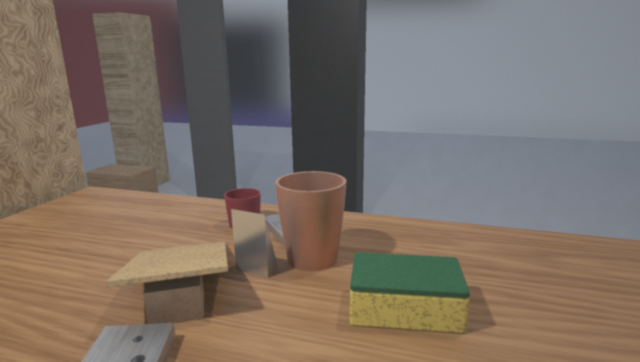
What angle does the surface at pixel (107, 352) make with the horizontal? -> 0°
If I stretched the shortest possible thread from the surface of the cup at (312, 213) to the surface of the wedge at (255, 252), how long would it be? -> 1.4 centimeters
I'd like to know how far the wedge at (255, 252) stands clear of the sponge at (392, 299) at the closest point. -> 9.2 centimeters
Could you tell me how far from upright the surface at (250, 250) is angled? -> 0°
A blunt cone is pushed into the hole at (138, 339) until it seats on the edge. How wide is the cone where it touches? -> 0.8 centimeters
